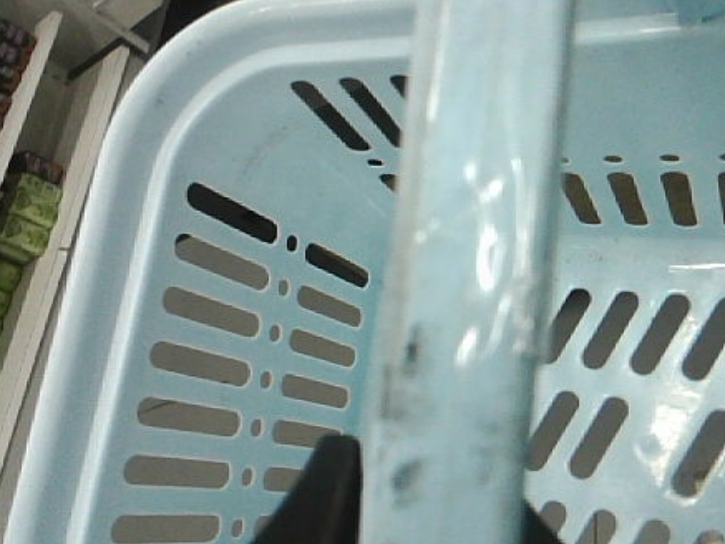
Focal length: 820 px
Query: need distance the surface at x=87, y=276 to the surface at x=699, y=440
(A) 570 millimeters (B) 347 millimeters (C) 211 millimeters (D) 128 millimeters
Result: (C)
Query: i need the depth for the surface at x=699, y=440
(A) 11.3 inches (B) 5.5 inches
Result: (A)
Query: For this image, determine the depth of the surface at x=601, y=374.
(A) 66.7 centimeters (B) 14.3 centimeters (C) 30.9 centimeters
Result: (C)
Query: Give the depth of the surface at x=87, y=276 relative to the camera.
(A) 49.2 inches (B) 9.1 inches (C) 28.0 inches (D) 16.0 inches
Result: (B)
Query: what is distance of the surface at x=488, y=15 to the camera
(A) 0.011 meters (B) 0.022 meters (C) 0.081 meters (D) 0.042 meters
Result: (C)
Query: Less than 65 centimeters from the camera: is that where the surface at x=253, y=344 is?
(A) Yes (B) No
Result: (A)
